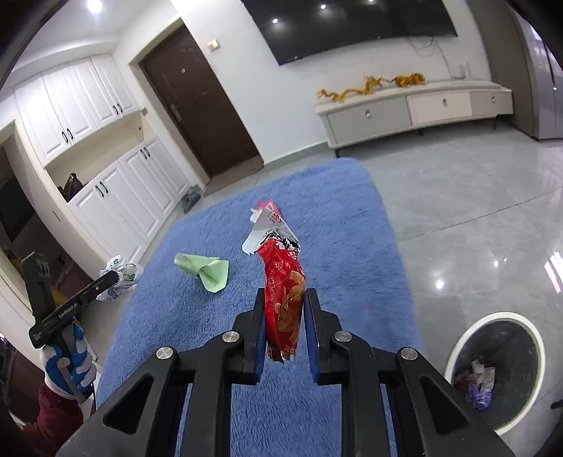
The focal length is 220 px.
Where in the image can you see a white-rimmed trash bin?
(499, 369)

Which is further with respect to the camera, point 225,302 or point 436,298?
point 436,298

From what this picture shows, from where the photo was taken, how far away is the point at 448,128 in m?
1.258

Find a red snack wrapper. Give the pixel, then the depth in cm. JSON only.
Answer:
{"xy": [283, 291], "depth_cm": 10.7}

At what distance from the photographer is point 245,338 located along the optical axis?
80 mm

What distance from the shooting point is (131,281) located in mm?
242

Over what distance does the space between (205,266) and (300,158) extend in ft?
5.489

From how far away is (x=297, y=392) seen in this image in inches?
6.74

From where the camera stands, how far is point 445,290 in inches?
22.31

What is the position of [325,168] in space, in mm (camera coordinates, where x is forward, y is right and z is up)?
(449, 85, 154)

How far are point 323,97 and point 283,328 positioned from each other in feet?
5.398

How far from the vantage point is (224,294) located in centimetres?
31.2

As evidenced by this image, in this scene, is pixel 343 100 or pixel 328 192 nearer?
pixel 328 192

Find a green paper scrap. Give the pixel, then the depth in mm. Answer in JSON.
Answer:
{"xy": [207, 269], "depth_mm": 332}

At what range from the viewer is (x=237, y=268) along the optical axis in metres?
0.343

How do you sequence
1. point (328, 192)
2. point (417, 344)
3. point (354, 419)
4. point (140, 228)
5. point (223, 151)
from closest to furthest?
point (354, 419)
point (417, 344)
point (328, 192)
point (140, 228)
point (223, 151)

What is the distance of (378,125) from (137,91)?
8.478 ft

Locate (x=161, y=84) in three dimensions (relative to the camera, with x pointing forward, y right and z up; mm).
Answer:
(1790, -1501, 1868)

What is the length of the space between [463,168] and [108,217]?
258.5 centimetres

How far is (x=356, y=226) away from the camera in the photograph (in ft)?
0.962
